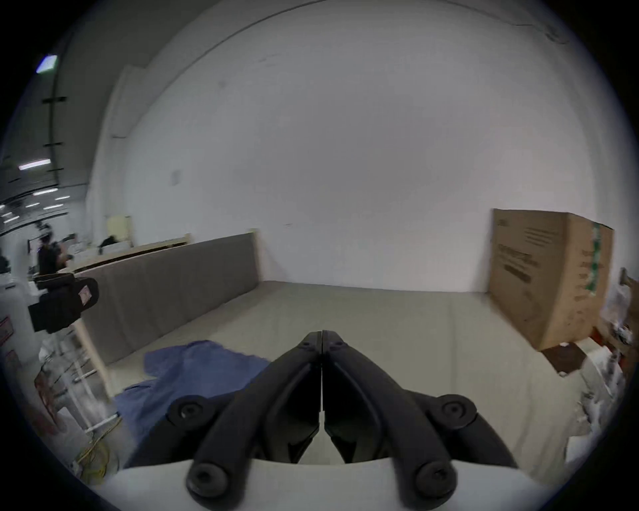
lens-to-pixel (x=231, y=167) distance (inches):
49.3
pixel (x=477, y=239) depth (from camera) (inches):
32.2
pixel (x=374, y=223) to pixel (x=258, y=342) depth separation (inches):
15.4
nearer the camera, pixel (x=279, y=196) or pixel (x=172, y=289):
pixel (x=172, y=289)
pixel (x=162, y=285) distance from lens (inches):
24.5
